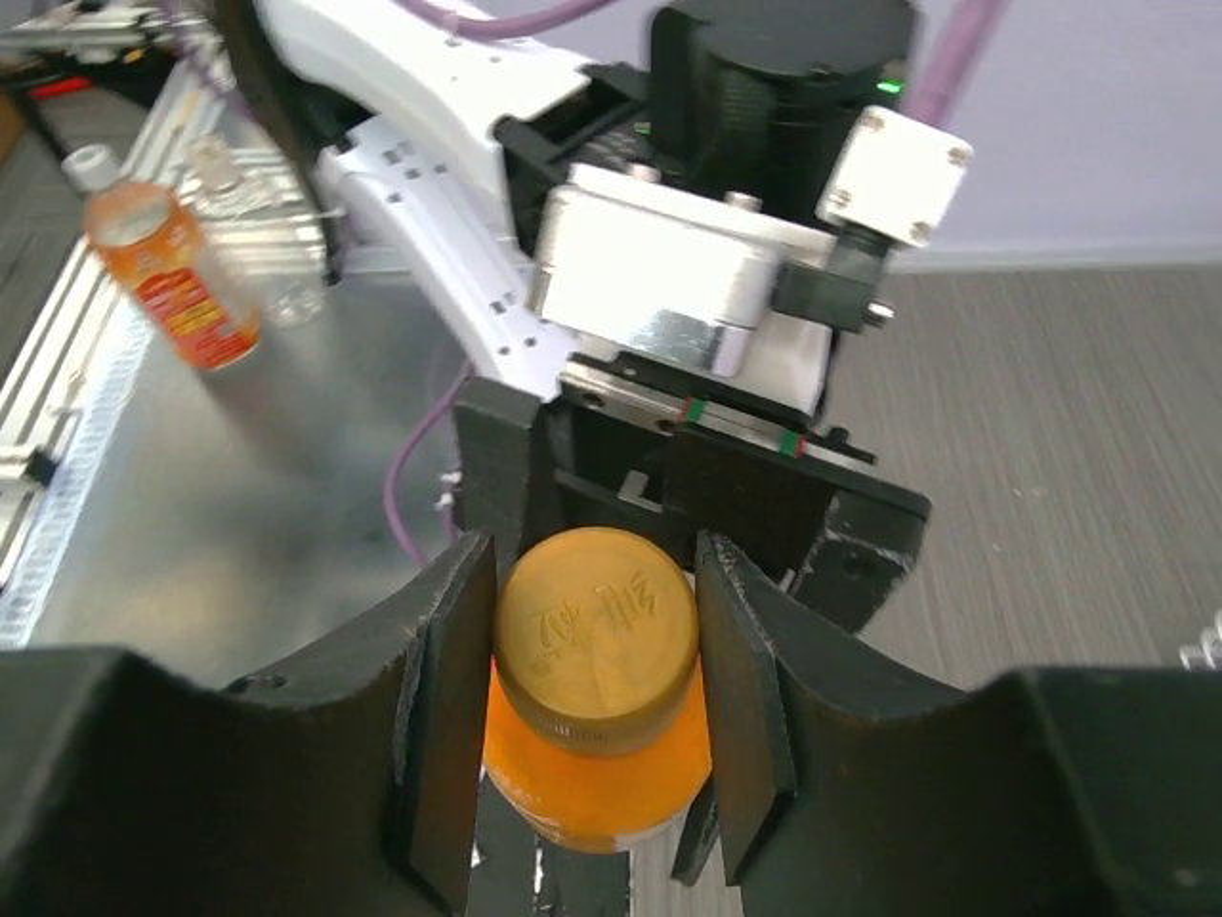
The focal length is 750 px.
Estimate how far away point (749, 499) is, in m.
0.179
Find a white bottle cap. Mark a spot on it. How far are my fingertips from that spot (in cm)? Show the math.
Where the fingertips would meet: pixel (599, 548), depth ≈ 14.9 cm
White bottle cap: pixel (90, 167), depth ≈ 54.6 cm
Forward = object depth − fingertip depth = 54.6 − 14.9 = 39.7 cm
Right of the fingertips ≈ -38.4 cm
Down from the fingertips ≈ -23.2 cm
Total distance = √(forward² + right² + down²) = √(39.7² + (-38.4)² + (-23.2)²) = 59.9 cm
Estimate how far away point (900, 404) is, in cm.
64.7
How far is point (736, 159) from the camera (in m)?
0.191
